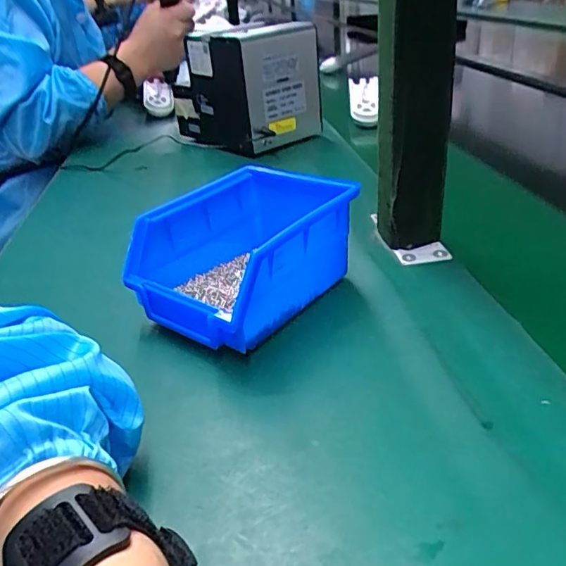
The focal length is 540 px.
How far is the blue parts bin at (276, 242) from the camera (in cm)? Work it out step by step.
Edges: (124, 262), (348, 262)
Actual span ≈ 16.0 cm
Span in the image = 348 - 124 = 224 px
Depth = focal length * actual span / span in the image = 540 * 16.0 / 224 = 38.6 cm
